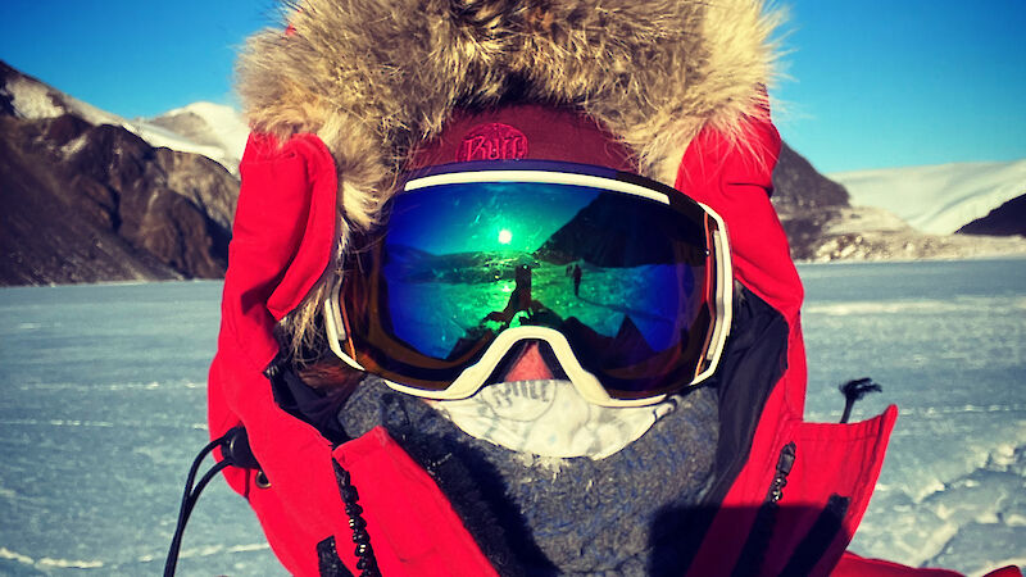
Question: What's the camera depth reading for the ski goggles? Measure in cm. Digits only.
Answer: 39

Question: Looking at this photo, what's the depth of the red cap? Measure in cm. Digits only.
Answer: 39

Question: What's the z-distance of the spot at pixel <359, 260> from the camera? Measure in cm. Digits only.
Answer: 40

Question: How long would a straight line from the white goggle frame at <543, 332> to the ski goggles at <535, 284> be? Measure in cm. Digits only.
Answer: 2

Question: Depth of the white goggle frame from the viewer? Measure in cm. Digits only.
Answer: 39

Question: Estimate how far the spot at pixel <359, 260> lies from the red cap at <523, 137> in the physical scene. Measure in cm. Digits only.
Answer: 9

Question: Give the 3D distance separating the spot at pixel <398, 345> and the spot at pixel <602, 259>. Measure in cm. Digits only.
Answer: 10

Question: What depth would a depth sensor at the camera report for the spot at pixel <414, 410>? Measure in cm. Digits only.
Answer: 41

